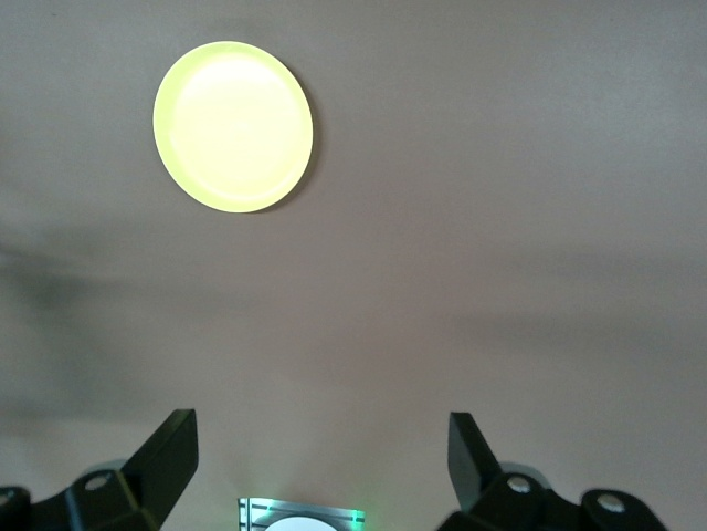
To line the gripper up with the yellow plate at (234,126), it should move 0.127 m left and 0.183 m up.
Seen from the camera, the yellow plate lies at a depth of 0.494 m.
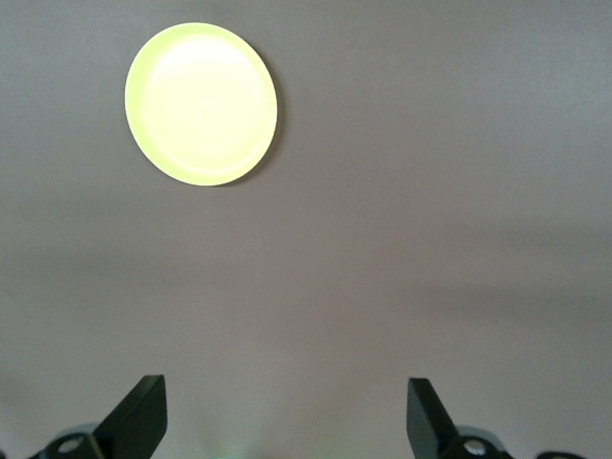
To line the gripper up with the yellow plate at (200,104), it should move 0.129 m left and 0.184 m up.
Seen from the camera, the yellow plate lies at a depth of 0.497 m.
